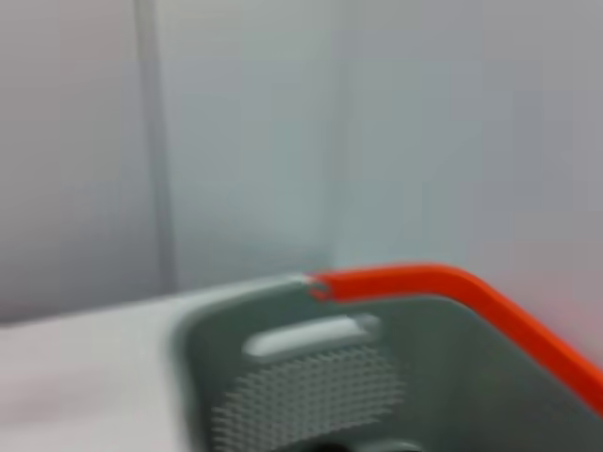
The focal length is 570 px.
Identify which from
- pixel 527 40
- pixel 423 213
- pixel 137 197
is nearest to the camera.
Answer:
pixel 527 40

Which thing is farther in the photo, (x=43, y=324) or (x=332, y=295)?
(x=43, y=324)

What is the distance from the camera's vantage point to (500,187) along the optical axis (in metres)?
0.488

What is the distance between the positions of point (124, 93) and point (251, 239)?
0.849 ft

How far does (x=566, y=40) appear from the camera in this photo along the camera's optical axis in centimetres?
40.7

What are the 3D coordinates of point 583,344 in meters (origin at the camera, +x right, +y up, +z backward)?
(0.209, -0.087, -0.437)

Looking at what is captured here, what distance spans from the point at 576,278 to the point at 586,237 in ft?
0.109

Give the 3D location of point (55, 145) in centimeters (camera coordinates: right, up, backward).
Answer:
(-27.6, 9.2, -63.1)

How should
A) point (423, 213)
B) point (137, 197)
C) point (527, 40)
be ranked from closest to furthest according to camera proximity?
1. point (527, 40)
2. point (423, 213)
3. point (137, 197)

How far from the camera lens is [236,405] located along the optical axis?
441 millimetres

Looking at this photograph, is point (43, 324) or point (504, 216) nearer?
point (504, 216)

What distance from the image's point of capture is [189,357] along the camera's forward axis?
0.386 m

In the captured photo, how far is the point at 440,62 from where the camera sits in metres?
0.531

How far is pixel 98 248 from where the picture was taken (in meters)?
0.714

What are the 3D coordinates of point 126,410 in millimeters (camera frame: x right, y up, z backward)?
(-169, -170, -541)

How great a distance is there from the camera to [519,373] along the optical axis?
42.7 centimetres

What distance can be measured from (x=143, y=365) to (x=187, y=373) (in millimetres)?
233

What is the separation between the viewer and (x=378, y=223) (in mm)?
688

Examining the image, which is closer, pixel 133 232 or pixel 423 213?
pixel 423 213

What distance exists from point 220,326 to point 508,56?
0.306 m

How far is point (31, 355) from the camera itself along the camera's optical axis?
0.589 m

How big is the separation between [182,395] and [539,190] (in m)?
0.310

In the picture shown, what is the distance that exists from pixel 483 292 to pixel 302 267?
42.2 centimetres
